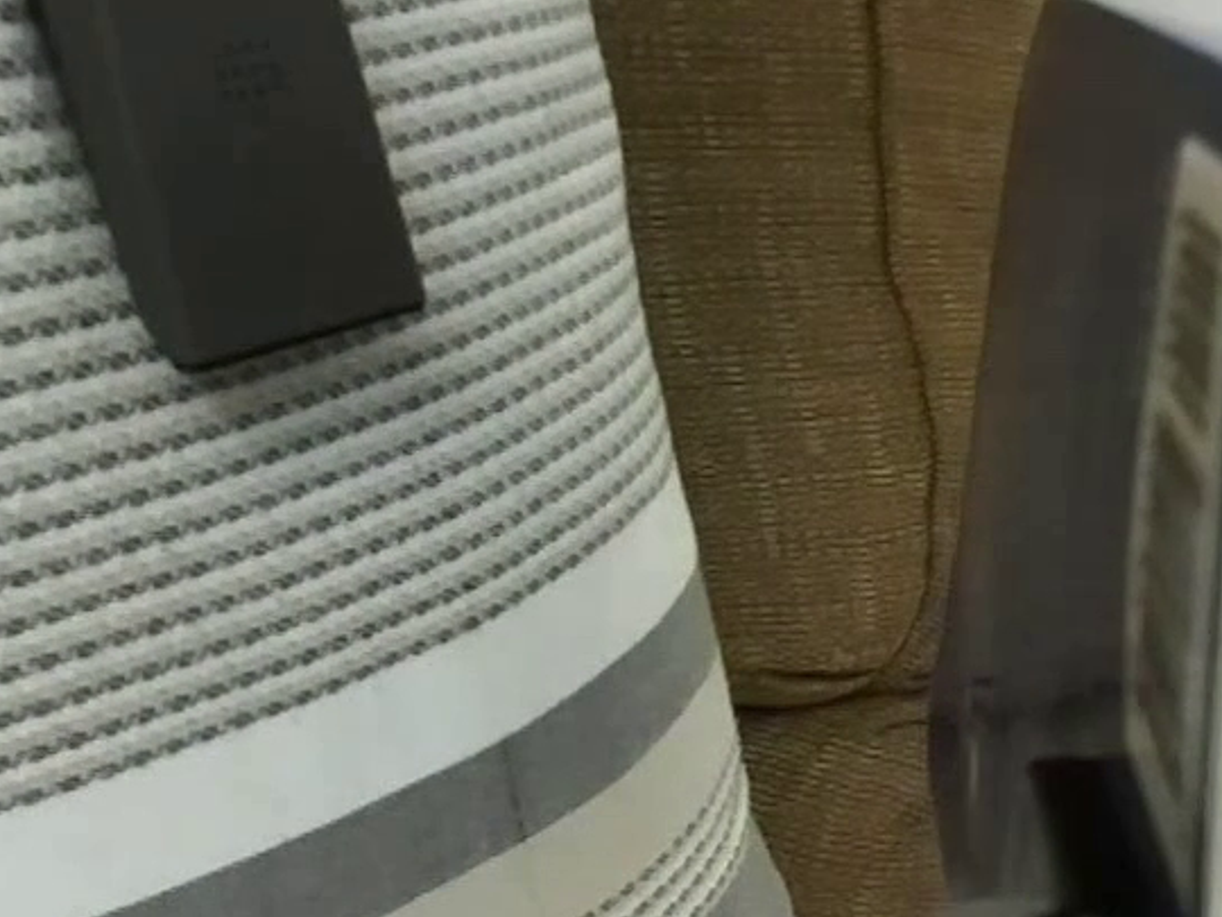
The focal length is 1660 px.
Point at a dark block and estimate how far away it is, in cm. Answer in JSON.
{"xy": [234, 125], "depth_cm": 24.9}
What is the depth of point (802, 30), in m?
0.527
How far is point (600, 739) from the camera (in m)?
0.350
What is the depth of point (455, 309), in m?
0.304
